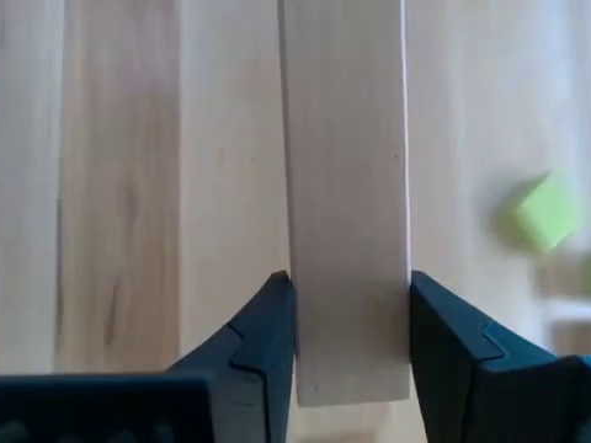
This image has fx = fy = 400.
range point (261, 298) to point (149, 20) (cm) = 13.6
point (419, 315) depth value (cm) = 8.5
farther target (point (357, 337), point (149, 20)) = point (149, 20)
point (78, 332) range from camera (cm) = 14.7
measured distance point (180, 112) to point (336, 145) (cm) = 9.7
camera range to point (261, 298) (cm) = 8.9
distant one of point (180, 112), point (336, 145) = point (180, 112)
